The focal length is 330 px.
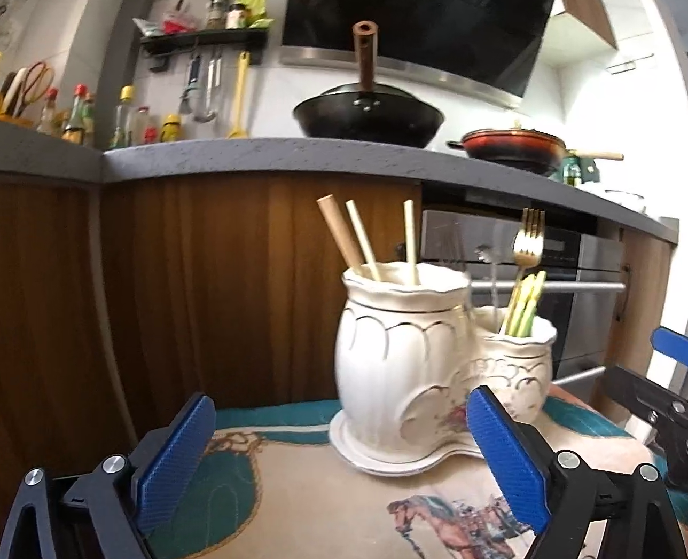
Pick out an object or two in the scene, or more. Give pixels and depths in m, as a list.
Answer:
- white ceramic double utensil holder (412,368): 0.187 m
- gold fork (528,242): 0.284 m
- horse-print cloth (321,554): 0.146 m

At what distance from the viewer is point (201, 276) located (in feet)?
1.367

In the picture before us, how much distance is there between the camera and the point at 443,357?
0.622 ft

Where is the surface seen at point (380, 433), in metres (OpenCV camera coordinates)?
(0.025, 0.104, 0.205)

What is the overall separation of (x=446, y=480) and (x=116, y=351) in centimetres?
46.9

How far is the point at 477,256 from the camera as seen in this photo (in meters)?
0.506

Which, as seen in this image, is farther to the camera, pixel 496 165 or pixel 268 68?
pixel 268 68

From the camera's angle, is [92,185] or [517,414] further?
[92,185]

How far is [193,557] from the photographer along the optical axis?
127mm

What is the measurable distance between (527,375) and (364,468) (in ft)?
0.439

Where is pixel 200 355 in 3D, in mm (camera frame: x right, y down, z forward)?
(-208, 107, 436)

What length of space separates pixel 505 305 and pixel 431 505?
0.429m

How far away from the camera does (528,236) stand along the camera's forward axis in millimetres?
285

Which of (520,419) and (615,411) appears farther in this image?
(615,411)

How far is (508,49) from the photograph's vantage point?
85.9cm

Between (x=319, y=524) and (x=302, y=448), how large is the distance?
8.0cm

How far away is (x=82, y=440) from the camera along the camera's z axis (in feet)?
0.900

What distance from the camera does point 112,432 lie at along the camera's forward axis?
36.5 centimetres
